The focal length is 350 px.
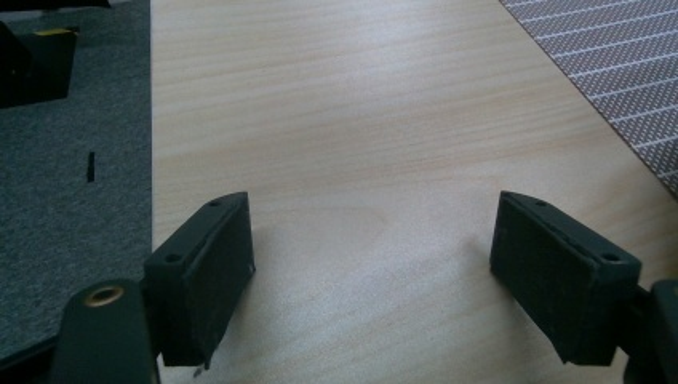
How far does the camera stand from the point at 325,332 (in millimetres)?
95

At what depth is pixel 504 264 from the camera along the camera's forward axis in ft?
0.29

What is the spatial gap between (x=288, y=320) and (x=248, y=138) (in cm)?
6.7

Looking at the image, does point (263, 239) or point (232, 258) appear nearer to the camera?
point (232, 258)

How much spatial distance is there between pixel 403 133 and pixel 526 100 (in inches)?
2.12

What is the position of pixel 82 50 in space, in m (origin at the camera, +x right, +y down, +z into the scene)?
(-0.873, -0.481, 1.168)

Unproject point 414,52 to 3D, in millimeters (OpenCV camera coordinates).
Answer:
(33, -61, 152)

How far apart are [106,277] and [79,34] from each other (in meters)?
0.94

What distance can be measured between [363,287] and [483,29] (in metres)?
0.13

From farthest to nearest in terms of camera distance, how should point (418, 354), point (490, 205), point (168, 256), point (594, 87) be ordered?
1. point (594, 87)
2. point (490, 205)
3. point (418, 354)
4. point (168, 256)

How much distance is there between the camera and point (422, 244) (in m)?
0.11

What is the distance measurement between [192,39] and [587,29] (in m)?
0.18

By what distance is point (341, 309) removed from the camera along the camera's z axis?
0.320ft

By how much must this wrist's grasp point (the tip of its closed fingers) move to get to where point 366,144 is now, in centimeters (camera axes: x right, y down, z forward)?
(0.0, -2.5, 1.3)

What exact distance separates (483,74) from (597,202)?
6.6 cm

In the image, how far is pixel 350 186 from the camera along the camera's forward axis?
11.8 centimetres

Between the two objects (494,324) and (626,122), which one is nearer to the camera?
(494,324)

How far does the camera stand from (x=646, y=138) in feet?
0.42

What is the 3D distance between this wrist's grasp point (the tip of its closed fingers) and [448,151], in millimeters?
39

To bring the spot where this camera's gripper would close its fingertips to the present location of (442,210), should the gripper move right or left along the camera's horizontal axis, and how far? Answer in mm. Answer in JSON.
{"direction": "right", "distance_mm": 24}

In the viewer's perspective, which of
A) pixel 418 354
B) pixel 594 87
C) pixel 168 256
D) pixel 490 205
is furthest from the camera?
pixel 594 87

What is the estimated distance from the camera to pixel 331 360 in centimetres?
9.1

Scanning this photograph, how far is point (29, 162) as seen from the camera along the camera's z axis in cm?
94.6

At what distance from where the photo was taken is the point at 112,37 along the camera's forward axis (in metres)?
1.20

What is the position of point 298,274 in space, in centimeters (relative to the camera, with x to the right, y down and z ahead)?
(-1.2, 2.4, 10.3)

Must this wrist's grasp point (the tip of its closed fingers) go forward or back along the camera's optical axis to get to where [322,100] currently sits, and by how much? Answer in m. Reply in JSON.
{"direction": "forward", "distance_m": 0.024}
